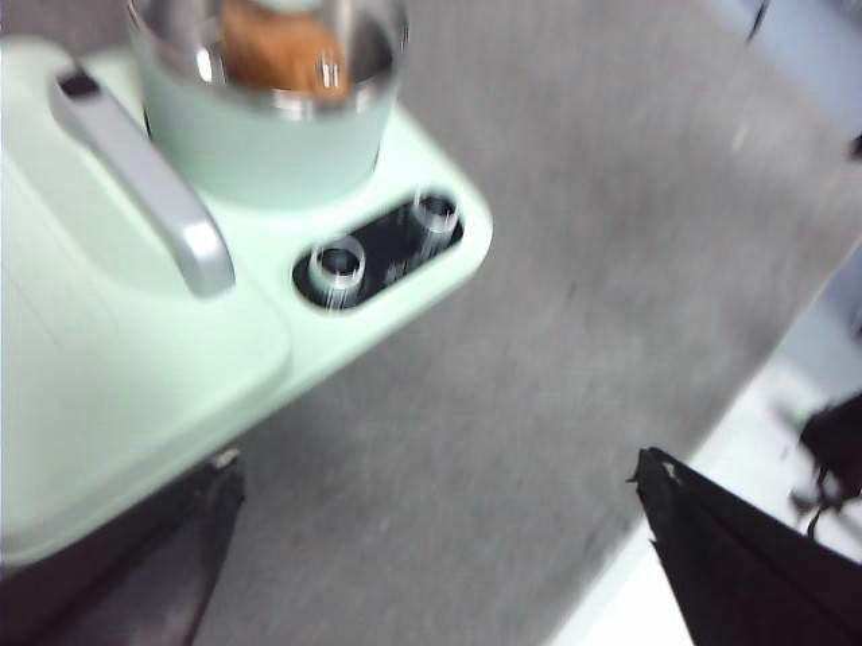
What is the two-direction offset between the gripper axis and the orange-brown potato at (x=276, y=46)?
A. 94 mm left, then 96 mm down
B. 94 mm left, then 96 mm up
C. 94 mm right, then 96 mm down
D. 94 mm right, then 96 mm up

B

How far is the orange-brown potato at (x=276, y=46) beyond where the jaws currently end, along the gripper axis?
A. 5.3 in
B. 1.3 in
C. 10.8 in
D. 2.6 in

C

